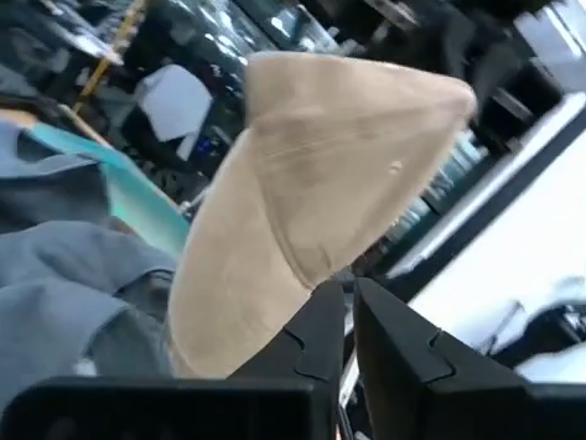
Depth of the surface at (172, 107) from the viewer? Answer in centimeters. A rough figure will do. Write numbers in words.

three hundred twenty-eight centimetres

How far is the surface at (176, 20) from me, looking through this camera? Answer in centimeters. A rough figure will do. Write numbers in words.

three hundred twenty-six centimetres

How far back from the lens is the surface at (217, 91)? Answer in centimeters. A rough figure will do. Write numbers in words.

three hundred forty-three centimetres

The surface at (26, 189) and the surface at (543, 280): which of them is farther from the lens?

the surface at (543, 280)

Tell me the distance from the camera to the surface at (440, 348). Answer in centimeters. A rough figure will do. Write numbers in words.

seven centimetres

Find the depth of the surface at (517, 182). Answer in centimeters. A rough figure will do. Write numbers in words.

seventy-four centimetres

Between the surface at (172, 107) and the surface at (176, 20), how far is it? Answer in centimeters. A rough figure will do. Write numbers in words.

seventy centimetres

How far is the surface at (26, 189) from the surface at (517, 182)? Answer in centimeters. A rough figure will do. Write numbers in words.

seventy-six centimetres

